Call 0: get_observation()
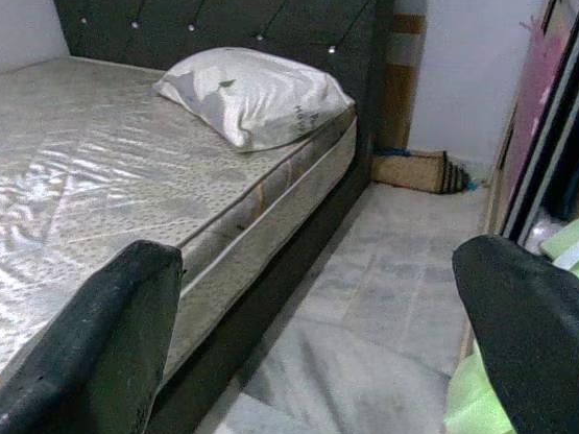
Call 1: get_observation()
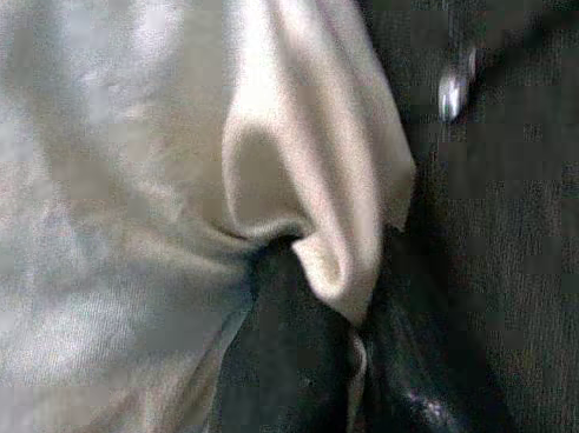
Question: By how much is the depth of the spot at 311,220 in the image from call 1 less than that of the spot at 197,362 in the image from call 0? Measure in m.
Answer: 0.751 m

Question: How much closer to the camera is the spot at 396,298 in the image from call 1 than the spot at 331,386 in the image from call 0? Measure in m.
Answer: 0.862 m

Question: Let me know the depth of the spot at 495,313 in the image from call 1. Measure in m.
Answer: approximately 0.088 m

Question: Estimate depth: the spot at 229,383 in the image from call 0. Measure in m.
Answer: approximately 0.934 m

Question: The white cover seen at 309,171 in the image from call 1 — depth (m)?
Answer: approximately 0.067 m

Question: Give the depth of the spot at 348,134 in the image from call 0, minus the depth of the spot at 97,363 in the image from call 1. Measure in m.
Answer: 1.212 m

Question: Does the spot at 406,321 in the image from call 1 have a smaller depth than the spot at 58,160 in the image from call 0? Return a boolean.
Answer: true

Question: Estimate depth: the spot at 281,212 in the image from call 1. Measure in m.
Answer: approximately 0.072 m

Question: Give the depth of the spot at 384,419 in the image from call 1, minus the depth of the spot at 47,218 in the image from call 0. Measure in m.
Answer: -0.752 m

